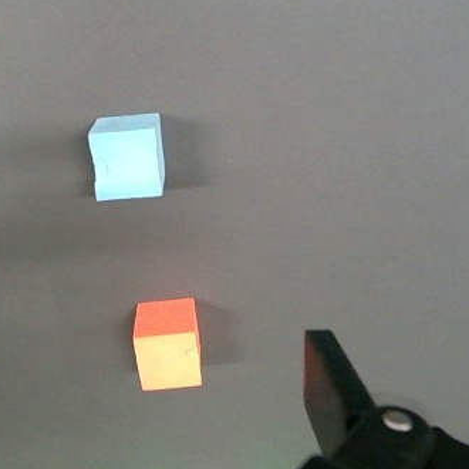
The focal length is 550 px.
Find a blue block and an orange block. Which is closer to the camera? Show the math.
Blue block: at (125, 142), depth ≈ 45.1 cm
Orange block: at (166, 331), depth ≈ 52.6 cm
Compare the depths: 45.1 < 52.6
Closer: blue block
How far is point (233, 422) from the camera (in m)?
0.621
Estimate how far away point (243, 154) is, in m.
0.526
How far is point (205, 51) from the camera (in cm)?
49.8
